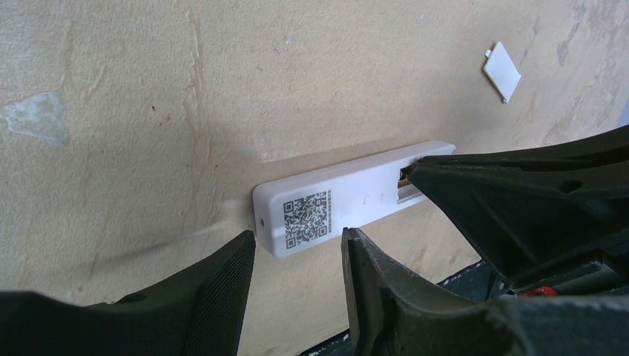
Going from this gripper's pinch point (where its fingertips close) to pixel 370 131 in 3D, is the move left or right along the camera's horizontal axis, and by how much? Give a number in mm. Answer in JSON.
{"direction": "right", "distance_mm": 40}

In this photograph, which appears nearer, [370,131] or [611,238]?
[611,238]

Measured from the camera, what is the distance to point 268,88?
0.484 feet

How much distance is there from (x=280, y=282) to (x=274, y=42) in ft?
0.453

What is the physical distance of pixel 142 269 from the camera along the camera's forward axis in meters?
0.143

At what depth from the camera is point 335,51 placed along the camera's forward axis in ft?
0.530

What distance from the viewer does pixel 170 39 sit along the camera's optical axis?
11.8 cm

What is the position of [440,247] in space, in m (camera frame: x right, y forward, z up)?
(0.120, 0.316, -0.066)

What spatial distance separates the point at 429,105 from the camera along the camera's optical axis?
8.81 inches

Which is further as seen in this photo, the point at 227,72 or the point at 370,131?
the point at 370,131

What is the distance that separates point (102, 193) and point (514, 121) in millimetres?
341

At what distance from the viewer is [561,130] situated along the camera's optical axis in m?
0.402

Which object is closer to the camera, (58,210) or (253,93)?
(58,210)

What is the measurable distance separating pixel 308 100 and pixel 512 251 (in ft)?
0.450

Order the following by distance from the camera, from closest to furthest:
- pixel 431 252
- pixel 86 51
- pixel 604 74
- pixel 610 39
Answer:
pixel 86 51 < pixel 431 252 < pixel 610 39 < pixel 604 74

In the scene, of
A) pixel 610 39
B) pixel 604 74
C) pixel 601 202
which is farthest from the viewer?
pixel 604 74

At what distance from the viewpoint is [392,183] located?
19.5 centimetres

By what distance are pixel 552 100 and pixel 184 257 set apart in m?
0.400

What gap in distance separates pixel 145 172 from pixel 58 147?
0.096ft

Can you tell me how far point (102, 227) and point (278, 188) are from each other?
0.075 metres

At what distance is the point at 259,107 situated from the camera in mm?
149

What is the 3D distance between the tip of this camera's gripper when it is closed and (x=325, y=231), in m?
0.029

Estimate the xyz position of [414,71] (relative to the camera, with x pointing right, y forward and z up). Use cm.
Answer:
(6.0, 20.1, 6.9)

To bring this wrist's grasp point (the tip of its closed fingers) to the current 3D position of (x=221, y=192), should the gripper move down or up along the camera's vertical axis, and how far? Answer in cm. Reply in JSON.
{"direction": "up", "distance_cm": 1.9}

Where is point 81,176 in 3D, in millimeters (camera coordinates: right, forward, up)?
(-88, 116, 2)

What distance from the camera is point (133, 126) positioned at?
0.396 feet

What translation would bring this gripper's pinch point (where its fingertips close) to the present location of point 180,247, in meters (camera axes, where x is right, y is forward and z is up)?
(-0.058, 0.002, -0.007)
